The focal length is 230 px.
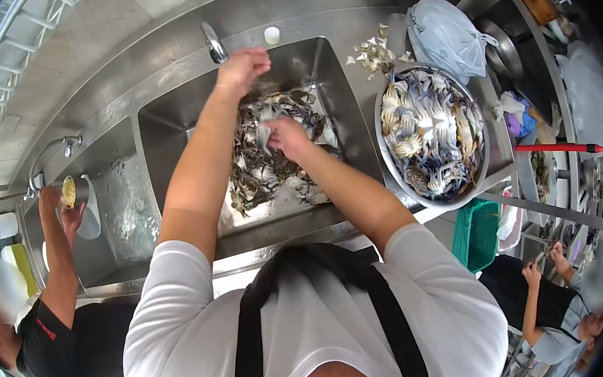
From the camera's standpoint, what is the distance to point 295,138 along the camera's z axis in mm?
461

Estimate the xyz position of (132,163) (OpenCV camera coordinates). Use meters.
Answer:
(-0.675, -0.108, 0.710)

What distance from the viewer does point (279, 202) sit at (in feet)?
2.962

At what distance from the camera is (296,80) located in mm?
850

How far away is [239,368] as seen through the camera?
14.1 cm

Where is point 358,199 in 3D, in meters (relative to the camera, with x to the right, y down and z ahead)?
(0.097, 0.018, 0.372)

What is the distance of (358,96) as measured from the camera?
0.549m

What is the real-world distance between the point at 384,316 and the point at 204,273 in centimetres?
20.6

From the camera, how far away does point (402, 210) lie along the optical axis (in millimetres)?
345

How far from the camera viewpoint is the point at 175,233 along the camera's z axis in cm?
26.8

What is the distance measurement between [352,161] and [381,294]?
0.673m

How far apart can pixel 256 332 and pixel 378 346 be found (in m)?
0.117

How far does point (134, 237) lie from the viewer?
73.6 cm

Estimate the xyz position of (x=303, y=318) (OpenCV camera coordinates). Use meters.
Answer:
(0.004, 0.130, 0.200)

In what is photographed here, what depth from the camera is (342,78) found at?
0.568 metres

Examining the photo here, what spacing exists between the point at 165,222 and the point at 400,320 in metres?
0.320
